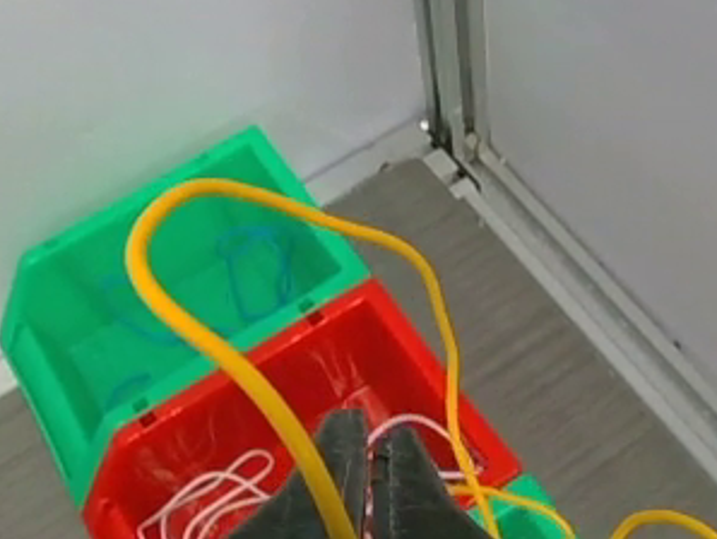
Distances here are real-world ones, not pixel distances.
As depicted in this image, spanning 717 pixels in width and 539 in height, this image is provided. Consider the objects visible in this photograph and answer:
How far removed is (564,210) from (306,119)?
165 millimetres

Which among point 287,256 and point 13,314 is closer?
point 13,314

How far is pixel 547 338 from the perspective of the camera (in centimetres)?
50.8

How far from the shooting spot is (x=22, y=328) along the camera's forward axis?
1.665 ft

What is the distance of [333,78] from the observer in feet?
1.854

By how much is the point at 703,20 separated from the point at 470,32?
7.92 inches

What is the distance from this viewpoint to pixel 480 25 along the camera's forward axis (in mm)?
548

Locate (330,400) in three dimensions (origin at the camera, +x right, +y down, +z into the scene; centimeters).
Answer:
(-1.4, 6.8, 48.1)

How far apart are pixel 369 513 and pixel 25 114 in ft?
1.351

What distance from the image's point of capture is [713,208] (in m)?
0.430

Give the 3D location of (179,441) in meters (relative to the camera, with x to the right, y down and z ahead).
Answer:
(-0.084, 0.081, 0.441)

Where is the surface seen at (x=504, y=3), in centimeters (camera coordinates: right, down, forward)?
(7.8, -14.2, 51.2)

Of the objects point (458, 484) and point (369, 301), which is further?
point (369, 301)

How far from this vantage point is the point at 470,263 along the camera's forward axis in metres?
0.542

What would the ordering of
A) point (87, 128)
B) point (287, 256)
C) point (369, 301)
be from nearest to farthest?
point (369, 301) → point (87, 128) → point (287, 256)

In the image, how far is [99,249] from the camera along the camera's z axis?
19.98 inches

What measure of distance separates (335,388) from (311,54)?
19.4 cm

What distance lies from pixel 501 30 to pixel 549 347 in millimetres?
178

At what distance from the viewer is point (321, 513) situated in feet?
0.332

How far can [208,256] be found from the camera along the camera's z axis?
554 millimetres

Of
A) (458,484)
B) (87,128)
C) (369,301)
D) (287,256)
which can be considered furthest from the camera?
(287,256)

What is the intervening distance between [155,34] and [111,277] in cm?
13.4
